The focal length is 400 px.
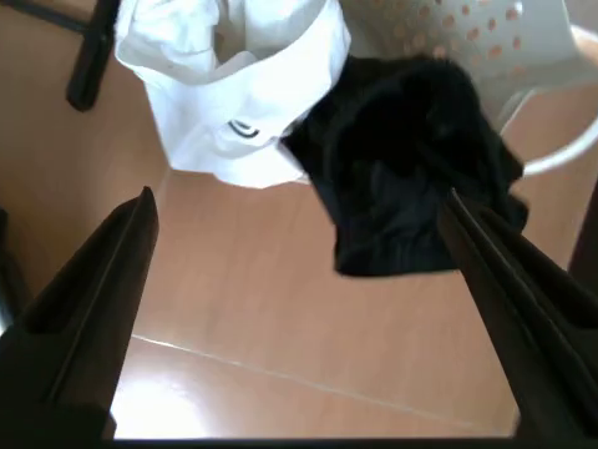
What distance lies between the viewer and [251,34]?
387 mm

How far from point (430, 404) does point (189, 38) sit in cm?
77.8

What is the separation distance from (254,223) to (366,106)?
0.39m

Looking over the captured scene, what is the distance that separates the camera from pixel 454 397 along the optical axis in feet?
2.70

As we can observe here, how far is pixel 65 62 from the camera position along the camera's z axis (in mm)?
628

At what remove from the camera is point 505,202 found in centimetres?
37.0

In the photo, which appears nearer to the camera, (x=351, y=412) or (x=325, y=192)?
(x=325, y=192)

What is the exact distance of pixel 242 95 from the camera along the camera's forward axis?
34.6 centimetres

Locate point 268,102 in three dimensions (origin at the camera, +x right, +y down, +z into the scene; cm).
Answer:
(-2.7, -10.7, 35.6)

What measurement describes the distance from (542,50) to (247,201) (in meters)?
0.46

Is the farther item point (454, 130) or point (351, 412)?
point (351, 412)

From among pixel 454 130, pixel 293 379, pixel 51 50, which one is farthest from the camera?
pixel 293 379

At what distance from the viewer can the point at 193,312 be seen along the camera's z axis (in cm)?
68.8

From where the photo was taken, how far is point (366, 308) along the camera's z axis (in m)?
0.76

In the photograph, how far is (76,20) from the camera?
0.62 meters

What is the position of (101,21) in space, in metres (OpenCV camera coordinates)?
(-0.312, -0.320, 0.613)

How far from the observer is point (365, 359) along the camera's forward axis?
762 mm

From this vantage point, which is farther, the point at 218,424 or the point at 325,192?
the point at 218,424

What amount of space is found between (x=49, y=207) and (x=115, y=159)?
133 millimetres

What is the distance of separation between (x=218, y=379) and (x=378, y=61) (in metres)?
0.58

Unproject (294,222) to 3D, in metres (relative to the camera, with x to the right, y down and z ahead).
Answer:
(-0.009, -0.003, 0.722)

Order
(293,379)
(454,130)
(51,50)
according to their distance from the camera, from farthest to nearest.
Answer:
(293,379) → (51,50) → (454,130)

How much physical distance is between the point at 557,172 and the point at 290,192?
580 mm
